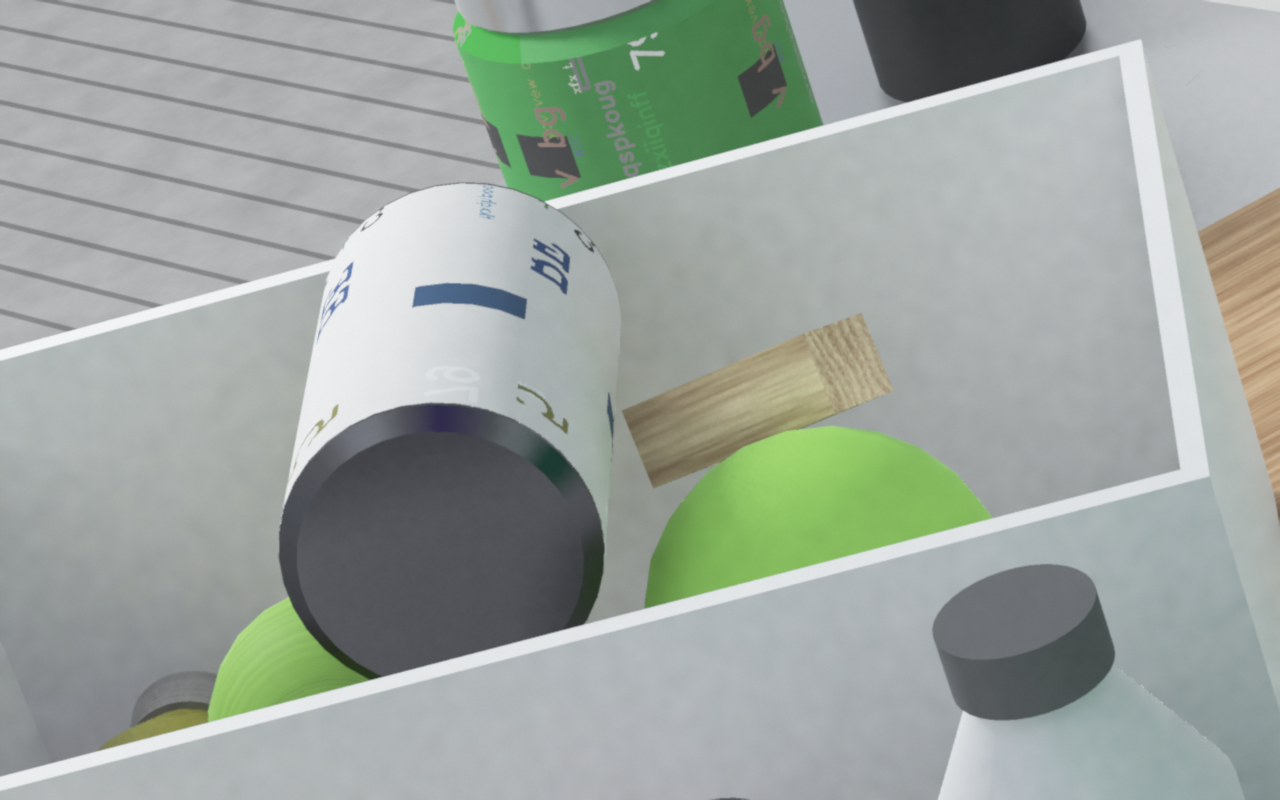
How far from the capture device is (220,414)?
1.285 m

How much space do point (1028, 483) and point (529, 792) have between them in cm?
22.6

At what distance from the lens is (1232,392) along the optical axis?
1.232m

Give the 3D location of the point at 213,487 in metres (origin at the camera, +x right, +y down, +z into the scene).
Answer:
(-0.098, 0.020, 1.294)

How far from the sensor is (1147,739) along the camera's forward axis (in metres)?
0.991

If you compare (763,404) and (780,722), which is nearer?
(780,722)

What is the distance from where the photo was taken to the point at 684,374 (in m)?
1.278

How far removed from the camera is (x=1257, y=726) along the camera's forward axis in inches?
43.03

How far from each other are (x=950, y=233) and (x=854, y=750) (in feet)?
0.646

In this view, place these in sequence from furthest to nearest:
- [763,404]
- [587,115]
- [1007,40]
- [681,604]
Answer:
1. [1007,40]
2. [587,115]
3. [763,404]
4. [681,604]

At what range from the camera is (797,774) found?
3.607 ft

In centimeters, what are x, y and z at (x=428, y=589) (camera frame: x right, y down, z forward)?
(-4.3, 3.8, 113.2)

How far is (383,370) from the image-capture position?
3.736 ft

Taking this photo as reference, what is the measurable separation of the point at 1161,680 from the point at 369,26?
311.2 centimetres

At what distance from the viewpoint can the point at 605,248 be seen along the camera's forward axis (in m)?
1.263

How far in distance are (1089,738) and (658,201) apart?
11.83 inches

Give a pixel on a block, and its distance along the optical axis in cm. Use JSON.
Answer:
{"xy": [757, 399], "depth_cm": 117.5}

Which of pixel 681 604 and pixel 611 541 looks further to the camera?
pixel 611 541
